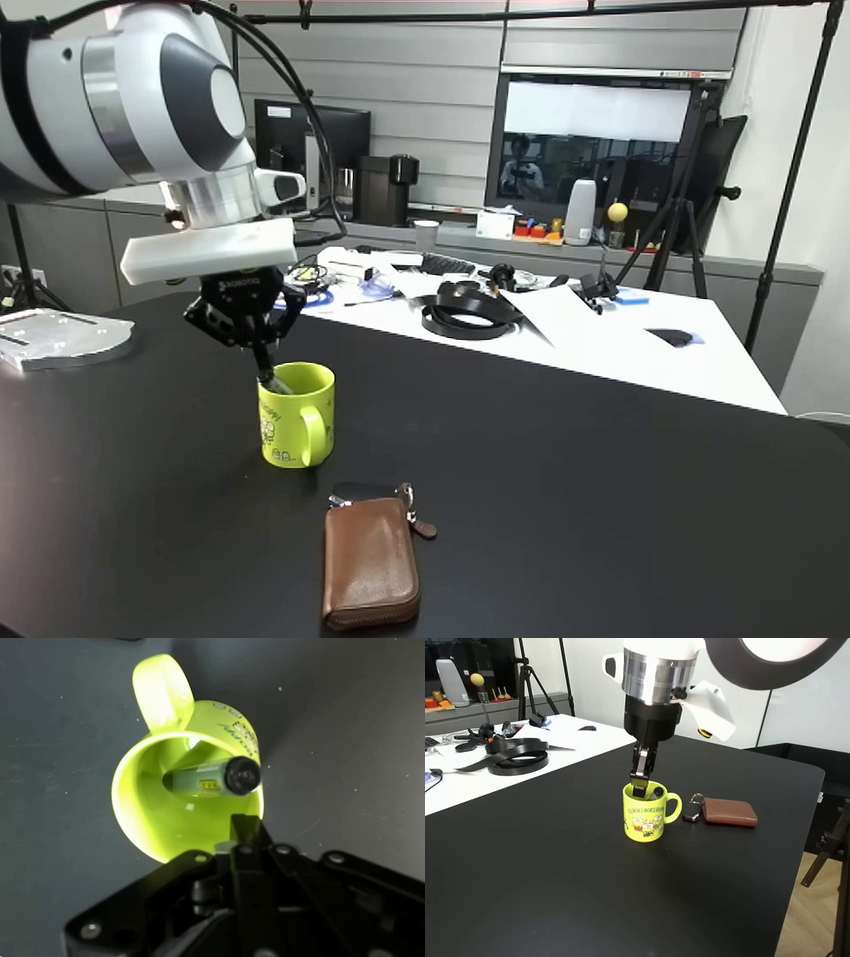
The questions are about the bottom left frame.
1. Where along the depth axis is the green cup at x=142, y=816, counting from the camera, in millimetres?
Approx. 211 millimetres
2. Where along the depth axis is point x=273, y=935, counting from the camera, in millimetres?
Approx. 76 millimetres
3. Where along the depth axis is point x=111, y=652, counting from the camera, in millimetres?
Approx. 240 millimetres
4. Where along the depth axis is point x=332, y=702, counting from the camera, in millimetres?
Approx. 242 millimetres
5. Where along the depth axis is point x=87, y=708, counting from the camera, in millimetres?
Approx. 261 millimetres
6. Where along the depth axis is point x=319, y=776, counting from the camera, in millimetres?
Approx. 269 millimetres
